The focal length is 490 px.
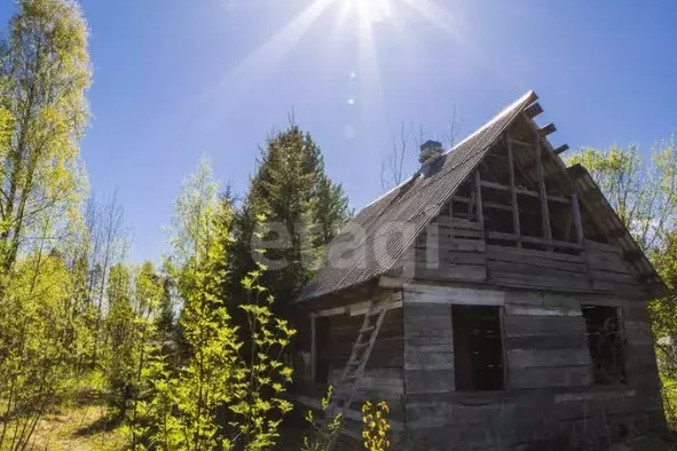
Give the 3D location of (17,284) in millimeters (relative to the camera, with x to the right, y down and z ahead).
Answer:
(-5830, 1100, 8953)

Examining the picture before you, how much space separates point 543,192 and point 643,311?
4272mm

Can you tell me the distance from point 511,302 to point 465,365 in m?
4.71

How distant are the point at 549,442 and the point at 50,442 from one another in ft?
35.1

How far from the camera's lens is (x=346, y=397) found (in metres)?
10.2

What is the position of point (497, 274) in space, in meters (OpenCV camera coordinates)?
(3.38, 1.06, 10.24)

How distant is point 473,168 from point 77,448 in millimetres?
10318

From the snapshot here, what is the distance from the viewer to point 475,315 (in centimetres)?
1344

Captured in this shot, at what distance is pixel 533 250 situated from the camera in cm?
1096

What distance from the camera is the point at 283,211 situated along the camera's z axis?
14609 millimetres

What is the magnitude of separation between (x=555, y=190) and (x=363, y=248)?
5057 mm

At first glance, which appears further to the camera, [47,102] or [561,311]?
[47,102]

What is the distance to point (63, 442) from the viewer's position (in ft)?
35.5

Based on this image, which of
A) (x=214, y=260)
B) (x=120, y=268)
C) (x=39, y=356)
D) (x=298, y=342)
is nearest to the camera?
(x=214, y=260)

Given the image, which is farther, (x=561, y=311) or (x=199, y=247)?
(x=561, y=311)

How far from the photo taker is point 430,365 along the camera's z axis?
9025 millimetres

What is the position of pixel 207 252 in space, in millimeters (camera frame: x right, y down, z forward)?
(-1105, 240, 4162)

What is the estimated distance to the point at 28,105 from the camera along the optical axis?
17.4 metres

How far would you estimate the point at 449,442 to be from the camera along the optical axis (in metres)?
8.79

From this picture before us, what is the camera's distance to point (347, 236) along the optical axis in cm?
1603

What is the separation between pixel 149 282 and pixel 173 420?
4.30 m

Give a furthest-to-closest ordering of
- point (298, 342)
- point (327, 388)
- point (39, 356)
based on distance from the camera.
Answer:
point (298, 342) → point (327, 388) → point (39, 356)
